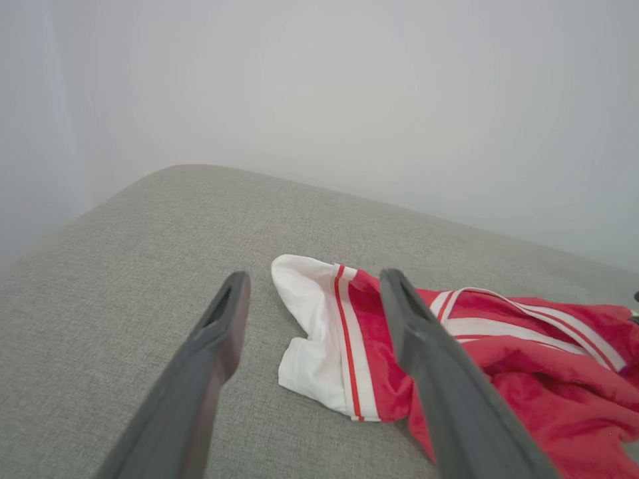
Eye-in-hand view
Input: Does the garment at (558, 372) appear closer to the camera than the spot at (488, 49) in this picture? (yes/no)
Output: Yes
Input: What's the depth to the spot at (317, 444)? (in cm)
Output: Roughly 19.5 centimetres.
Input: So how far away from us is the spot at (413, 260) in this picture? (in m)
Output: Around 0.361 metres.
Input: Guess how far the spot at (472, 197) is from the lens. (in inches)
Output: 25.4 inches or so.
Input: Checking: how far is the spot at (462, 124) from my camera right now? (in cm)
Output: About 58.2 centimetres.
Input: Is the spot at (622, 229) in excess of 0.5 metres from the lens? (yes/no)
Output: Yes
